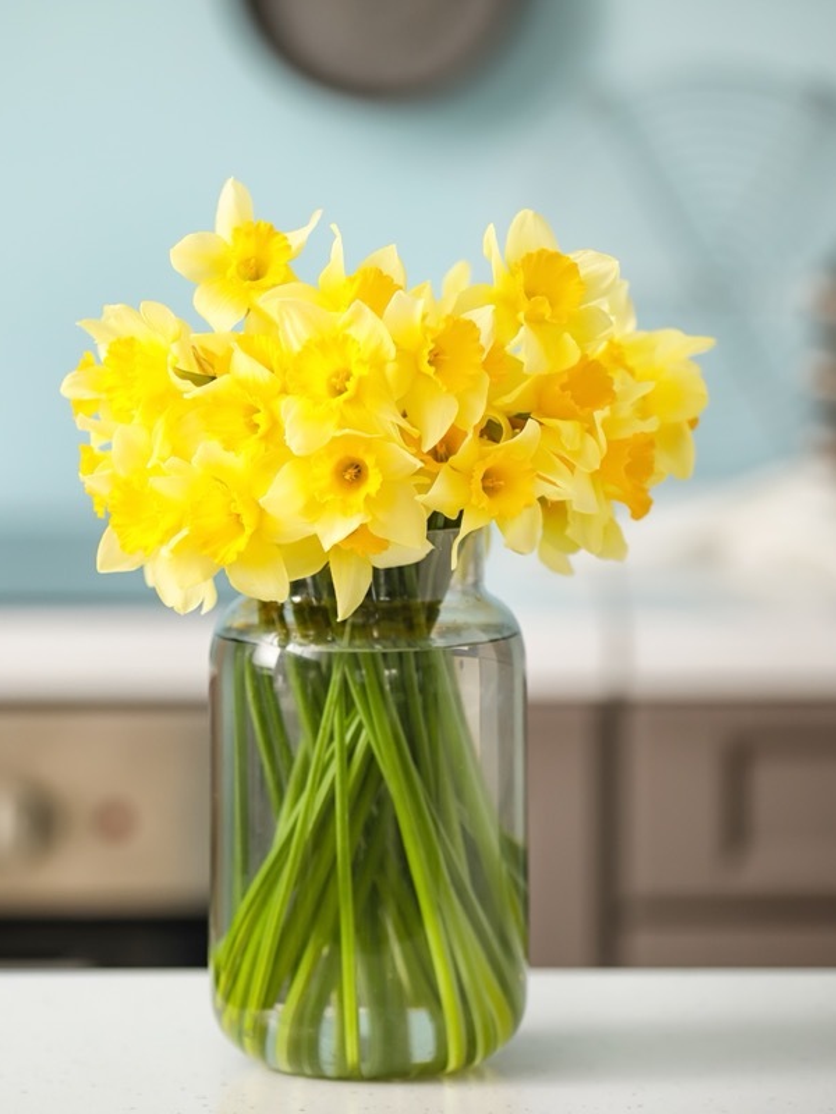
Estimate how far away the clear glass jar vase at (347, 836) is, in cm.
175.5
